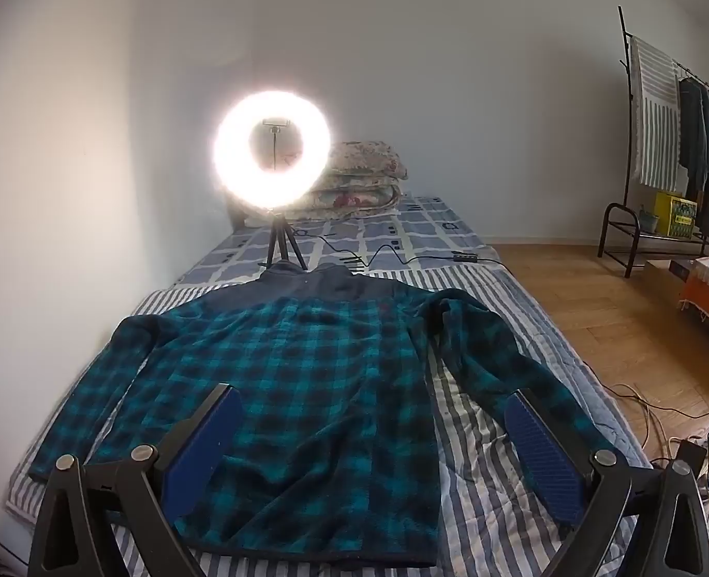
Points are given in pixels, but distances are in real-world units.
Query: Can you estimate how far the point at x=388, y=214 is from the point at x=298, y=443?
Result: Approximately 1.11 metres.
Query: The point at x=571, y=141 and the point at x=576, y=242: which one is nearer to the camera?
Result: That's the point at x=571, y=141.
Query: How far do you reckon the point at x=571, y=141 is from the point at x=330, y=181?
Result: About 1.79 metres, straight-line.
